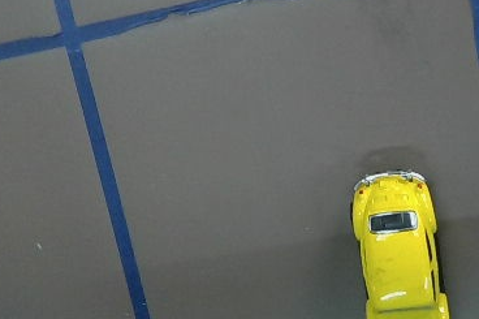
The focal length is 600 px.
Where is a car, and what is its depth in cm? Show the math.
Location: (393, 212)
Edge pixels: (363, 269), (436, 259)
Span in the image = √((436 - 363)² + (269 - 259)²) = 74 px
Actual span ≈ 4.0 cm
Depth = focal length · actual span / span in the image = 600 · 4.0 / 74 = 32.4 cm
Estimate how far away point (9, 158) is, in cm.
39.1
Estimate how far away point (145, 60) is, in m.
0.366
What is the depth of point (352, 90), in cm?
35.0
